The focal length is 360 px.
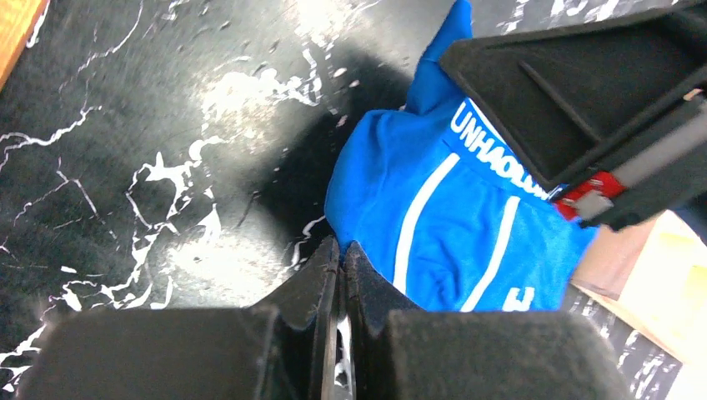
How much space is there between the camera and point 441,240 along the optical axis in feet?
0.823

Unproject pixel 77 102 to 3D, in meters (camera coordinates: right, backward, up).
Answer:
(-0.120, -0.158, 0.045)

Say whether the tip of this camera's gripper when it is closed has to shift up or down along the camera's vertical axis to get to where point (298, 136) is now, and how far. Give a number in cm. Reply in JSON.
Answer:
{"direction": "up", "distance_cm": 5.7}

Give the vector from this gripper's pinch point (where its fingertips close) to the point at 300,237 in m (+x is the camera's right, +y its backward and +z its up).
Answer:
(-0.026, -0.074, -0.003)

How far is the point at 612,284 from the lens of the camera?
352 millimetres

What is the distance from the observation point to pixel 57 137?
15.7 centimetres

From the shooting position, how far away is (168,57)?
0.170 meters

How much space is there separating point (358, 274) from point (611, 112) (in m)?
0.106

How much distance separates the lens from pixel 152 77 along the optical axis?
0.554 feet

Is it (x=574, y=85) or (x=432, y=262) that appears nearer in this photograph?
(x=574, y=85)

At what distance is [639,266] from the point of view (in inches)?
13.62

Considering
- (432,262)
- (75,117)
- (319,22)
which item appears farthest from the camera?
(432,262)

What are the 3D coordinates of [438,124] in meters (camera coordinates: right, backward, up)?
(0.053, -0.209, 0.046)

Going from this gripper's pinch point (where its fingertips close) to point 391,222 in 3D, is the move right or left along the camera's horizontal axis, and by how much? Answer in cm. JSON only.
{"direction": "right", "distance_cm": 2.9}

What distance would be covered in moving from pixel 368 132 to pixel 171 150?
101mm

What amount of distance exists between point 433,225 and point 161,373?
0.227 meters

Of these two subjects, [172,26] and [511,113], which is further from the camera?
[172,26]

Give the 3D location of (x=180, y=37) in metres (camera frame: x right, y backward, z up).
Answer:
(-0.080, -0.171, 0.080)

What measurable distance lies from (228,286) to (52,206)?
0.093 m

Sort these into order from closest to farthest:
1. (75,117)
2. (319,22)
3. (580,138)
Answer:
(580,138) < (75,117) < (319,22)

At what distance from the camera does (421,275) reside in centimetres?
24.7

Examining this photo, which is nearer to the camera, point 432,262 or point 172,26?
point 172,26

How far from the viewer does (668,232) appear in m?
0.420

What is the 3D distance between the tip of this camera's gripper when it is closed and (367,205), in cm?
4.6

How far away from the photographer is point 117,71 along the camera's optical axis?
6.39 inches

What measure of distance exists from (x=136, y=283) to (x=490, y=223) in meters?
0.234

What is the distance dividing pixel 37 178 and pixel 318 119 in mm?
138
